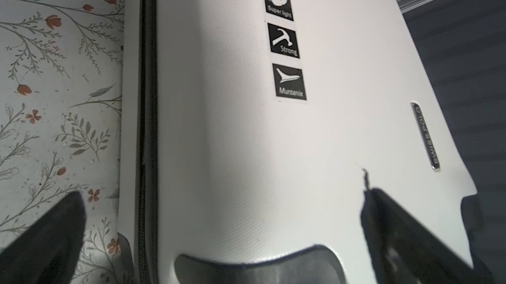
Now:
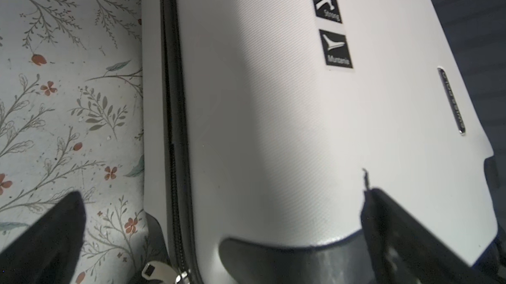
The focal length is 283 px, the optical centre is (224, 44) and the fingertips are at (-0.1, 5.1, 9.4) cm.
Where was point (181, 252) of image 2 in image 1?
[144, 269]
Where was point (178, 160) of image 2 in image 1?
[148, 182]
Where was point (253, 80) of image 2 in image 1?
[209, 108]
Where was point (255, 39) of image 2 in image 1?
[214, 72]
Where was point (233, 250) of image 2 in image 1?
[184, 266]
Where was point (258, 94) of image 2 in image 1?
[216, 122]
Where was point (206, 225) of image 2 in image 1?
[166, 243]
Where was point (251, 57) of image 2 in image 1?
[210, 88]
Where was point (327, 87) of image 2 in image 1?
[276, 117]
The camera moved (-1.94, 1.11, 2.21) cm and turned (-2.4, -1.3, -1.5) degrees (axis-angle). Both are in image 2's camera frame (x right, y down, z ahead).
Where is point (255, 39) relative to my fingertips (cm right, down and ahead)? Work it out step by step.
Same point in image 1: (214, 72)
Lens distortion: small
With the camera's turn undone = (214, 72) rotated by (2.4, 1.3, 1.5) degrees = (220, 60)
Parallax in x = 220 − 255 = -35 px
Pixels from centre = 220 − 224 = -4 px
Depth = (focal length × move right − pixels from centre × move ahead) ÷ parallax = (283 × (-1.94) − (-4) × 2.21) ÷ (-35) = (-549.02 − (-8.84)) ÷ (-35) = -540.18 ÷ (-35) = 15.4 cm
Right of the camera = (x − centre x) × depth ÷ focal length = (255 − 224) × 15.4 ÷ 283 = 1.7 cm
Down from the camera = (y − centre y) × depth ÷ focal length = (39 − 44) × 15.4 ÷ 283 = -0.3 cm
From the fingertips = (right, down, depth) − fingertips = (1.7, -0.3, 15.4) − (-0.1, 5.1, 9.4) = (1.8, -5.4, 6.0) cm
Between the fingers? no
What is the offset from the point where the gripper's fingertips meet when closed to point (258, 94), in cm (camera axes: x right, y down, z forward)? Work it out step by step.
Same point in image 1: (216, 122)
Lens distortion: small
With the camera's turn undone = (216, 122) rotated by (2.4, 1.3, 1.5) degrees = (221, 109)
Parallax in x = 221 − 258 = -37 px
Pixels from centre = 221 − 224 = -3 px
Depth = (focal length × move right − pixels from centre × move ahead) ÷ parallax = (283 × (-1.94) − (-3) × 2.21) ÷ (-37) = (-549.02 − (-6.63)) ÷ (-37) = -542.39 ÷ (-37) = 14.7 cm
Right of the camera ≈ 1.8 cm
Down from the camera ≈ 2.4 cm
From the fingertips = (right, down, depth) − fingertips = (1.8, 2.4, 14.7) − (-0.1, 5.1, 9.4) = (1.9, -2.7, 5.3) cm
Between the fingers? no
